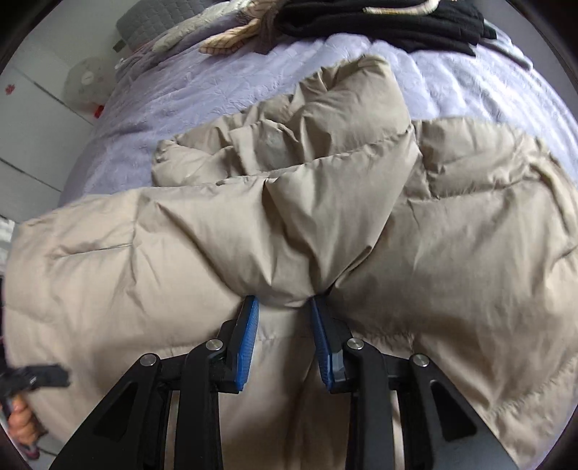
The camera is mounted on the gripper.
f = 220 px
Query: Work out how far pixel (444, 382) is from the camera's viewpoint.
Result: 4.6 cm.
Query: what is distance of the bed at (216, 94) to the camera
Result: 30.9 cm.
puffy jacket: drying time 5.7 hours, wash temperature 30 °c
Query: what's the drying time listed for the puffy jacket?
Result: 5.7 hours
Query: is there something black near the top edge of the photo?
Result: yes, there's some folded black fabric at the top.
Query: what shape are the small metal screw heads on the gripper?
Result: round
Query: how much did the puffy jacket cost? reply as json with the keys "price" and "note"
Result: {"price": null, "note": "can't tell the price from the photo"}
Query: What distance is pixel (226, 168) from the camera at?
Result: 15.7 cm.
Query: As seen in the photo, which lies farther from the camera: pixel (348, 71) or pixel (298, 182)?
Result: Pixel (348, 71).
